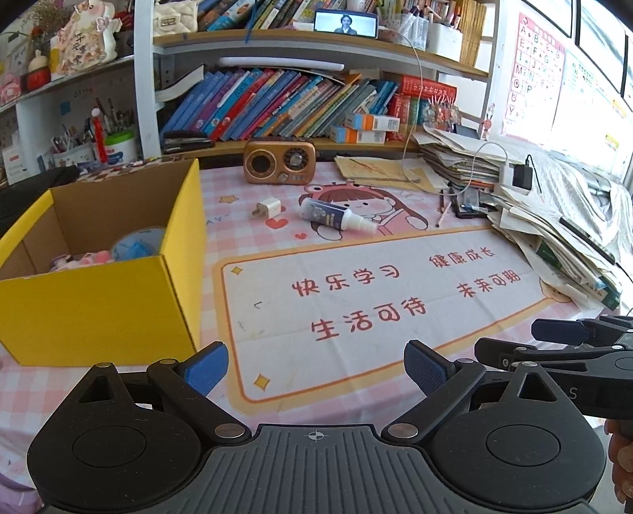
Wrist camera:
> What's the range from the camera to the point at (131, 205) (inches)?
It's about 13.0 in away.
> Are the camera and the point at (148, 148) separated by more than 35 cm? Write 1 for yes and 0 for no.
1
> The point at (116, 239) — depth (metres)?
Roughly 0.351 m.
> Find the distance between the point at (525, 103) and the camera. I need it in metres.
That's 1.016 m.
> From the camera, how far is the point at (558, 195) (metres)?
Approximately 1.047 m.
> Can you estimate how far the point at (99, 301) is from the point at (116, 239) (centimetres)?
Straight line: 23.1 cm.
